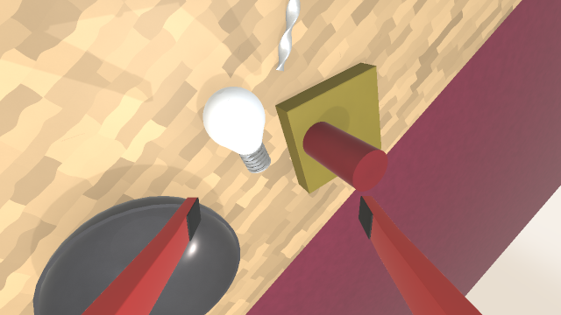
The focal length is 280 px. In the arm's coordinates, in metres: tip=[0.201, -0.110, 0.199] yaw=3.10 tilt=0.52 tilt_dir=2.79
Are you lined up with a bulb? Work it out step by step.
Bulb: at (237, 125)
Where the gripper would land: (213, 132)
Gap right in the picture ~ 0.017 m
Gap up in the picture ~ 0.007 m
Picture right, in the arm's axes = (cos(yaw), sin(yaw)) = (cos(3.10), sin(3.10)) = (-0.999, 0.042)
Picture up, in the arm's axes = (-sin(yaw), cos(yaw)) = (-0.042, -0.999)
Move = gap right * picture right + gap up * picture up = 0.017 * (-0.999, 0.042) + 0.007 * (-0.042, -0.999) = (-0.017, -0.006) m
Target = tip + move = (0.201, -0.110) + (-0.017, -0.006) = (0.184, -0.116) m
Length of the move = sqrt((-0.017)**2 + (-0.006)**2) = 0.018 m
Lined up (within 0.02 m)? 0.018 < 0.02, so yes
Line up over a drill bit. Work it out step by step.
Drill bit: at (287, 33)
Where the gripper would land: (213, 132)
Gap right in the picture ~ 0.087 m
Gap up in the picture ~ 0.069 m
Picture right, in the arm's axes = (cos(yaw), sin(yaw)) = (cos(3.10), sin(3.10)) = (-0.999, 0.042)
Picture up, in the arm's axes = (-sin(yaw), cos(yaw)) = (-0.042, -0.999)
Move = gap right * picture right + gap up * picture up = 0.087 * (-0.999, 0.042) + 0.069 * (-0.042, -0.999) = (-0.090, -0.065) m
Target = tip + move = (0.201, -0.110) + (-0.090, -0.065) = (0.111, -0.175) m
Length of the move = sqrt((-0.090)**2 + (-0.065)**2) = 0.111 m
Lined up before moving (within 0.02 m)? 0.111 >= 0.02, so no
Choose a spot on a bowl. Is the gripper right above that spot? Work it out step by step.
Bowl: at (122, 243)
Where the gripper would land: (213, 132)
Gap right in the picture ~ -0.093 m
Gap up in the picture ~ -0.110 m
Picture right, in the arm's axes = (cos(yaw), sin(yaw)) = (cos(3.10), sin(3.10)) = (-0.999, 0.042)
Picture up, in the arm's axes = (-sin(yaw), cos(yaw)) = (-0.042, -0.999)
Move = gap right * picture right + gap up * picture up = -0.093 * (-0.999, 0.042) + (-0.110) * (-0.042, -0.999) = (0.098, 0.106) m
Target = tip + move = (0.201, -0.110) + (0.098, 0.106) = (0.299, -0.004) m
Length of the move = sqrt(0.098**2 + 0.106**2) = 0.144 m
Lined up (within 0.02 m)? 0.144 >= 0.02, so no
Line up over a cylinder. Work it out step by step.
Cylinder: at (345, 156)
Where the gripper would land: (213, 132)
Gap right in the picture ~ 0.101 m
Gap up in the picture ~ -0.027 m
Picture right, in the arm's axes = (cos(yaw), sin(yaw)) = (cos(3.10), sin(3.10)) = (-0.999, 0.042)
Picture up, in the arm's axes = (-sin(yaw), cos(yaw)) = (-0.042, -0.999)
Move = gap right * picture right + gap up * picture up = 0.101 * (-0.999, 0.042) + (-0.027) * (-0.042, -0.999) = (-0.100, 0.031) m
Target = tip + move = (0.201, -0.110) + (-0.100, 0.031) = (0.101, -0.079) m
Length of the move = sqrt((-0.100)**2 + 0.031**2) = 0.105 m
Lined up before moving (within 0.02 m)? 0.105 >= 0.02, so no
